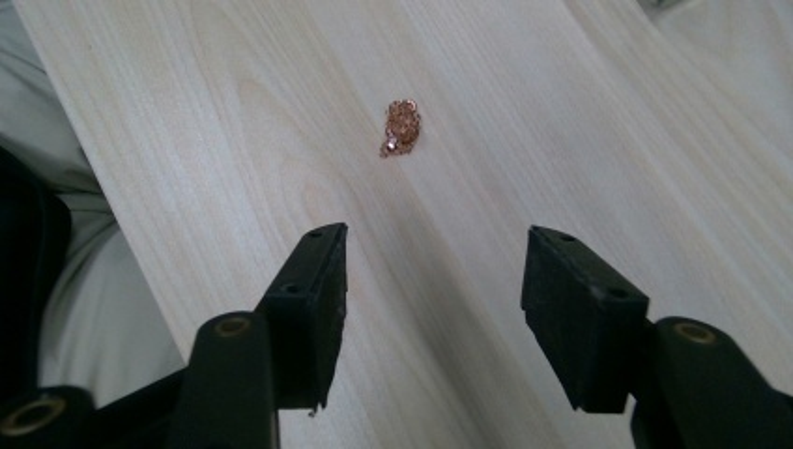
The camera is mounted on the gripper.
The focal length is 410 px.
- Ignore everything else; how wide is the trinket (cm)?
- about 1.2 cm
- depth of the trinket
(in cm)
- about 15.6 cm
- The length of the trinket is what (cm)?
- about 2.2 cm
